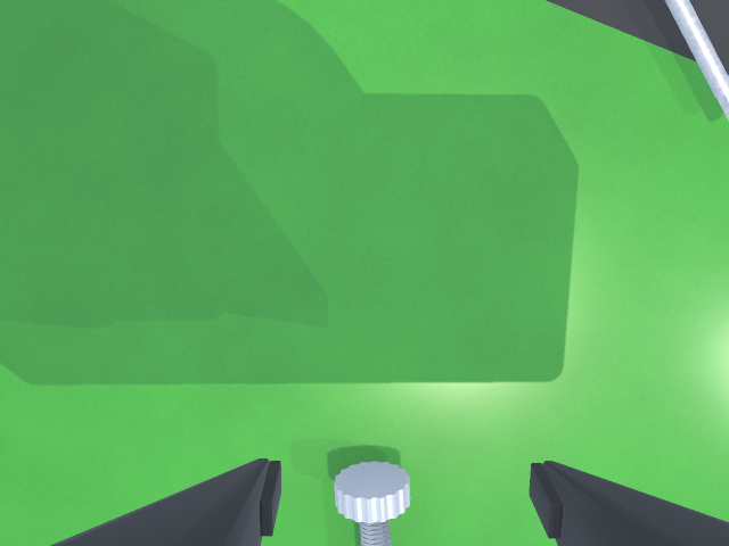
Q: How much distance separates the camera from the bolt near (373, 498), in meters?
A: Around 0.17 meters.
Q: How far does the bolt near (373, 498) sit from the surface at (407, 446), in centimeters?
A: Around 2 centimeters.
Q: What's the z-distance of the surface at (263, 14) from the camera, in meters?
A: Around 0.16 meters.
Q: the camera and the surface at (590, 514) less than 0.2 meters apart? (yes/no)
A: Yes.
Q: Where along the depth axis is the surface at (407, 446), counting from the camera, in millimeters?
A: Around 186 millimeters.
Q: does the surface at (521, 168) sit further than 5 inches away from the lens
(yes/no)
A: Yes.
